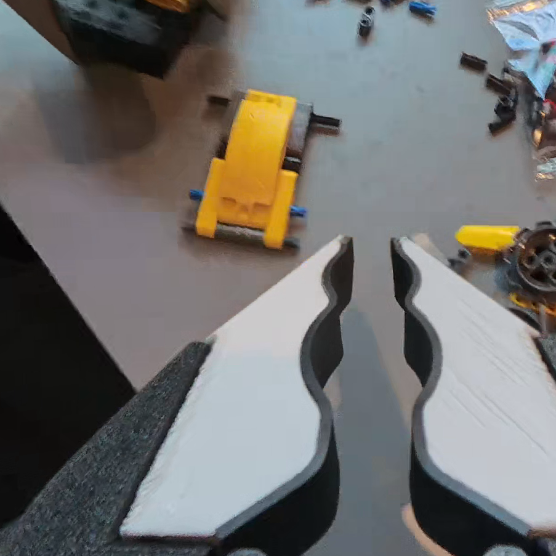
Query: Nearer to camera: the surface at 160,112, or the surface at 190,388?
Result: the surface at 190,388
Query: Nearer to camera: the surface at 543,433, or the surface at 48,476?
Result: the surface at 543,433
Query: Nearer to camera: the surface at 456,44, or the surface at 169,549?
Result: the surface at 169,549
Query: How far is the surface at 261,132 from me, looking through this camera? Round it.
Result: 24 cm
